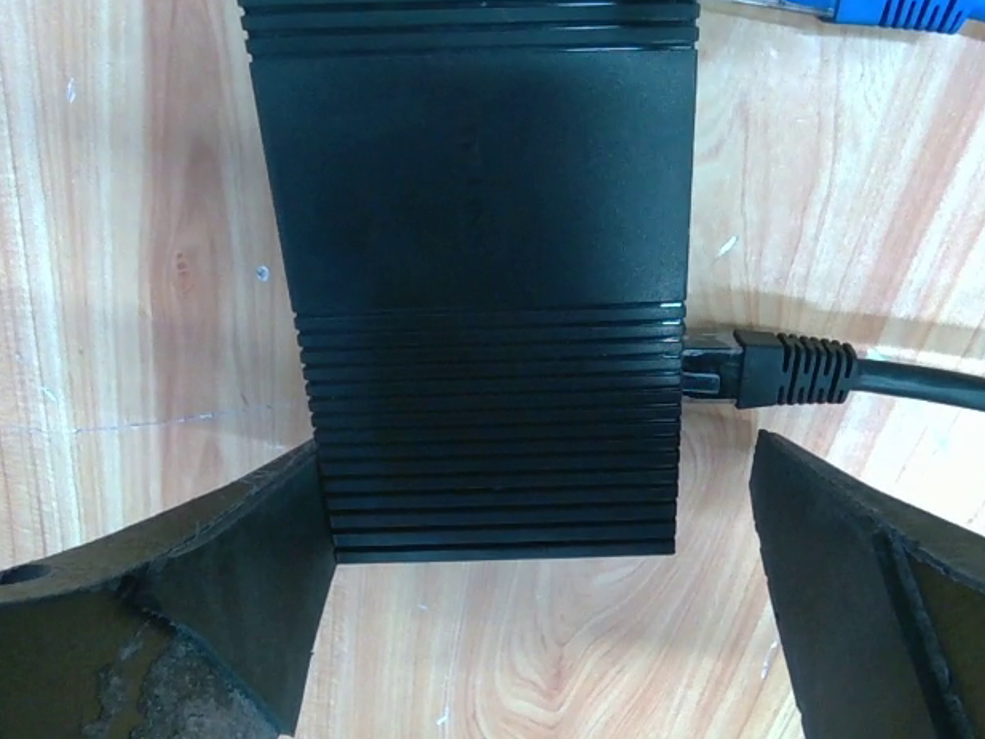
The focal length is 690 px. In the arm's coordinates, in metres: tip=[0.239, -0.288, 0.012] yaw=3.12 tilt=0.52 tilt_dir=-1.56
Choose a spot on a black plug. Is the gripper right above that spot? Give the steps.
Black plug: pixel (786, 369)
Spot straight below the gripper: (550, 442)
Error right in the image ≈ 0.045 m
Error up in the image ≈ 0.023 m
Image right, in the arm's axes = (cos(yaw), sin(yaw)) = (cos(3.12), sin(3.12)) = (-1.000, 0.022)
Image up, in the arm's axes = (-sin(yaw), cos(yaw)) = (-0.022, -1.000)
Move = error right × image right + error up × image up = 0.045 × (-1.000, 0.022) + 0.023 × (-0.022, -1.000) = (-0.046, -0.022) m
New position = tip + move = (0.239, -0.288) + (-0.046, -0.022) = (0.193, -0.310) m
Distance to move = √((-0.046)² + (-0.022)²) = 0.051 m
Lined up (within 0.02 m)? 0.051 ≥ 0.02, so no
